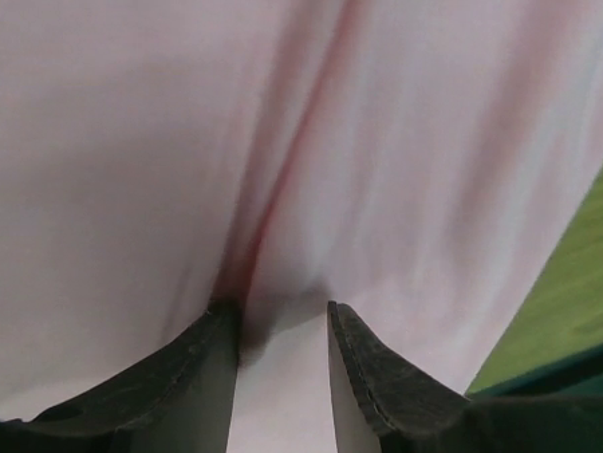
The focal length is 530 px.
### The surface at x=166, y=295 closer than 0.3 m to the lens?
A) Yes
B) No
A

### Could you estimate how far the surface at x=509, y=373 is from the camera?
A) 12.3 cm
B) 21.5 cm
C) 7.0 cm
B

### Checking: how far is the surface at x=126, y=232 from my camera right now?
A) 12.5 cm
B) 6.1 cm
A

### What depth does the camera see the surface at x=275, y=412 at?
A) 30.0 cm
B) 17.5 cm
B

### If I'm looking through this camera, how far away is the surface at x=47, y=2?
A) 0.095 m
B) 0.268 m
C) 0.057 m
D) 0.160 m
A

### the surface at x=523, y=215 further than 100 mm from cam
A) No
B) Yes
B

